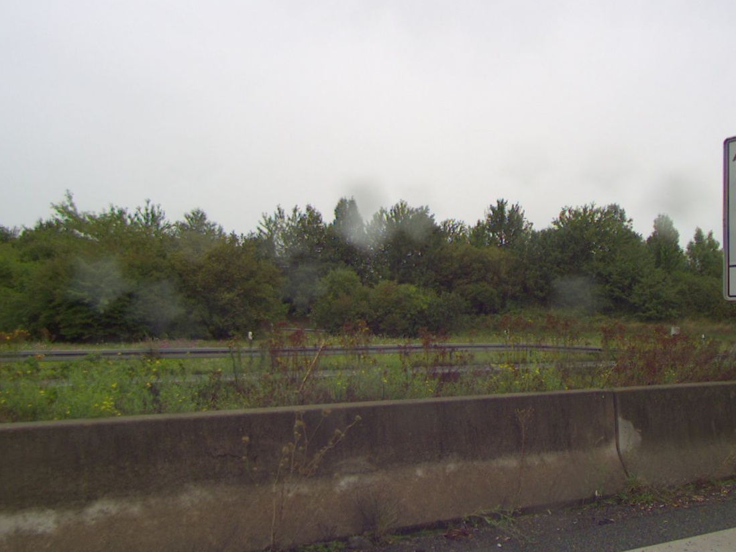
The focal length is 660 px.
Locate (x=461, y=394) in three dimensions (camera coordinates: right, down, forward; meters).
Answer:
(0.67, 0.82, 4.68)

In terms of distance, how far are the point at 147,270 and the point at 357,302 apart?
12.5 metres

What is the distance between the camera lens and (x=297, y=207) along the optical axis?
229 feet

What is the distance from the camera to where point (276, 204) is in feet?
221

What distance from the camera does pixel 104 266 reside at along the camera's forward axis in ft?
108

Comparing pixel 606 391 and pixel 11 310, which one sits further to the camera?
pixel 11 310

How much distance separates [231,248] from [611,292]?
4014 cm

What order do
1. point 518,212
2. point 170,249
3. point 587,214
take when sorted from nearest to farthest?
1. point 170,249
2. point 587,214
3. point 518,212

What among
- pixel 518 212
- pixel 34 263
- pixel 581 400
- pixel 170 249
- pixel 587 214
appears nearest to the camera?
pixel 581 400

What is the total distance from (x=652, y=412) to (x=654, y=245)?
64698 mm

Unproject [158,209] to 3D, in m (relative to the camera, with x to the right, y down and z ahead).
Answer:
(-23.10, -7.01, 73.87)

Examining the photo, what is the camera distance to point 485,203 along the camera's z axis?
73463mm

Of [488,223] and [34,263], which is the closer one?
[34,263]

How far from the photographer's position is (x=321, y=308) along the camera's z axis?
43015 mm

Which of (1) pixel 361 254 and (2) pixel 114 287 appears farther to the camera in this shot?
(1) pixel 361 254

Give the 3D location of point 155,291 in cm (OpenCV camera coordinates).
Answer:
(-1072, 76, 3376)

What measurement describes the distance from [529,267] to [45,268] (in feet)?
139

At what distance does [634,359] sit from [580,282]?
194 ft

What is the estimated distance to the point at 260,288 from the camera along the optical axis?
36.4 m

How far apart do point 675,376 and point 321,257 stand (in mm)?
60218

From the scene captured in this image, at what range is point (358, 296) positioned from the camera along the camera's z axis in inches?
1588

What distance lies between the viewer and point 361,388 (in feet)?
16.5

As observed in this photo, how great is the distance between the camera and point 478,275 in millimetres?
66693
